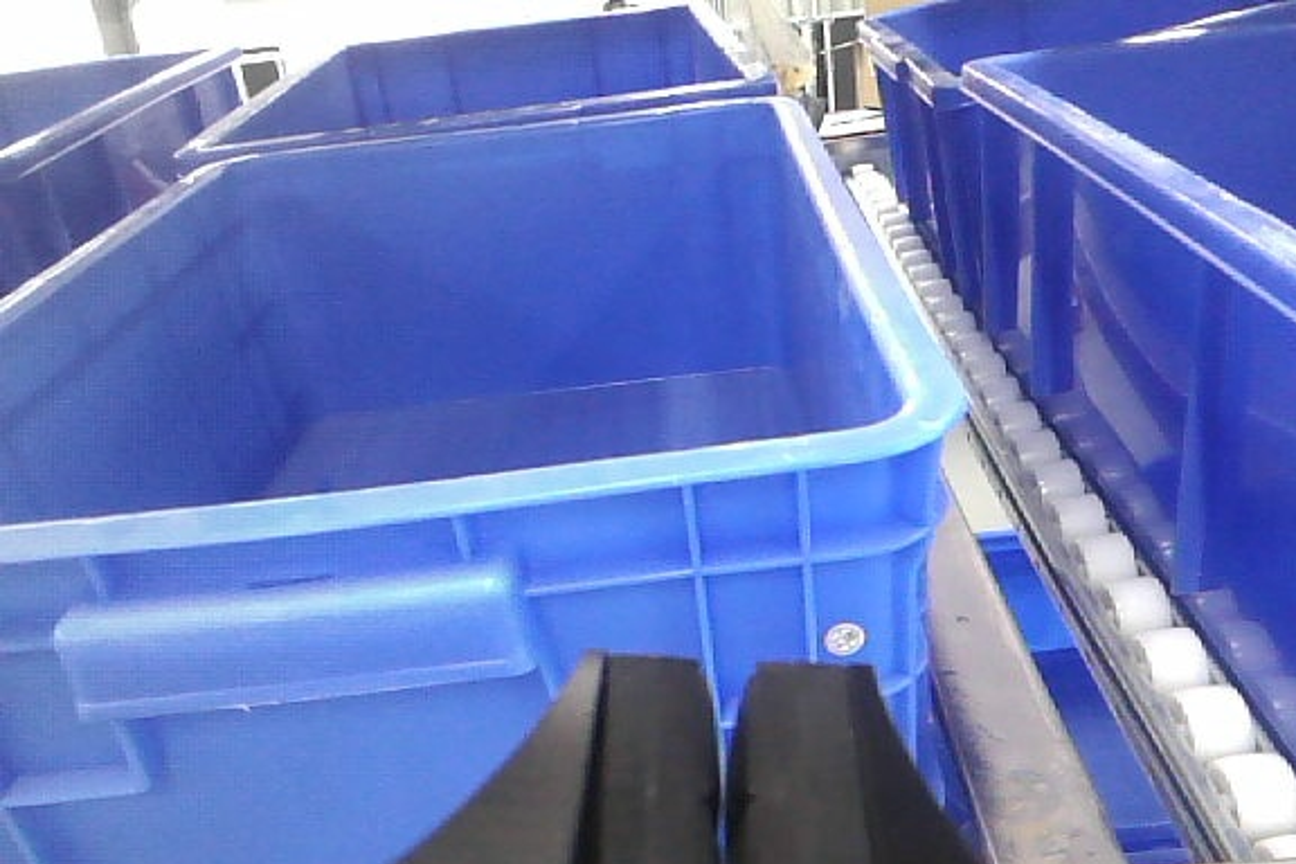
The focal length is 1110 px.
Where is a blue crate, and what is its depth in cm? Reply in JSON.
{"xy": [617, 61], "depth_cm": 106.5}
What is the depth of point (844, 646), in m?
0.28
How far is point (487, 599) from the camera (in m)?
0.25
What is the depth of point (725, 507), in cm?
25.3
